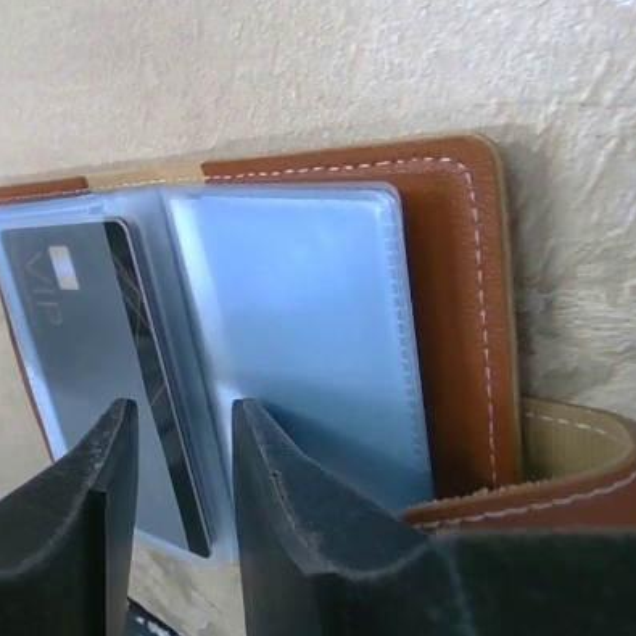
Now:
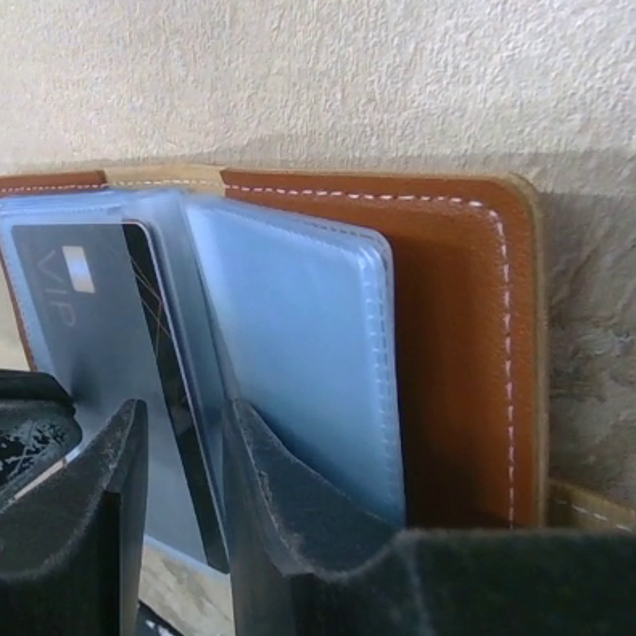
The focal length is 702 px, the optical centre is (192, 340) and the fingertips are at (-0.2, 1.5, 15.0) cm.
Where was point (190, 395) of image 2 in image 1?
[171, 379]
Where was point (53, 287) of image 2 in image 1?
[40, 287]
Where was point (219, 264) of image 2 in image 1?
[205, 249]
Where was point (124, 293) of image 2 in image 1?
[106, 289]
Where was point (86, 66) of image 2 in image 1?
[69, 81]
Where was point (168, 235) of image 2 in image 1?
[148, 229]
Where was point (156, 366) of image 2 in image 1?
[137, 356]
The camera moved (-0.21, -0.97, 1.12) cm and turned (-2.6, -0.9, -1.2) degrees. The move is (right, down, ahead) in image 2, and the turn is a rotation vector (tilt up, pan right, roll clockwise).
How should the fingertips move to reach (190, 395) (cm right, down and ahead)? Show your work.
In image 1: (171, 379)
Lens distortion: small
Without the rotation = (171, 379) rotated by (2.6, 0.9, 1.2) degrees = (182, 347)
Shift in y = 347 - 395 = -48 px
Pixels from centre = 347 - 340 = 7 px
Depth = (focal length · move down - pixels from centre · move ahead) / shift = (702 · (-0.97) - 7 · 1.12) / (-48) = (-680.94 - 7.84) / (-48) = -688.78 / (-48) = 14.3 cm
Right of the camera = (x - centre x) · depth / focal length = (190 - 192) · 14.3 / 702 = 0.0 cm
Down from the camera = (y - centre y) · depth / focal length = (395 - 340) · 14.3 / 702 = 1.1 cm
Offset = (right, down, depth) - fingertips = (0.0, 1.1, 14.3) - (-0.2, 1.5, 15.0) = (0.2, -0.4, -0.7) cm
Between the fingers? yes
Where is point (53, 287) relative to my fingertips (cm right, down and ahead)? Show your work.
In image 1: (40, 287)
Lens distortion: small
Without the rotation = (40, 287) rotated by (2.6, 0.9, 1.2) degrees = (52, 252)
Shift in y = 252 - 287 = -35 px
Pixels from centre = 252 - 340 = -88 px
Depth = (focal length · move down - pixels from centre · move ahead) / shift = (702 · (-0.97) - (-88) · 1.12) / (-35) = (-680.94 - (-98.56)) / (-35) = -582.38 / (-35) = 16.6 cm
Right of the camera = (x - centre x) · depth / focal length = (53 - 192) · 16.6 / 702 = -3.3 cm
Down from the camera = (y - centre y) · depth / focal length = (287 - 340) · 16.6 / 702 = -1.3 cm
Offset = (right, down, depth) - fingertips = (-3.3, -1.3, 16.6) - (-0.2, 1.5, 15.0) = (-3.1, -2.8, 1.6) cm
Between the fingers? no
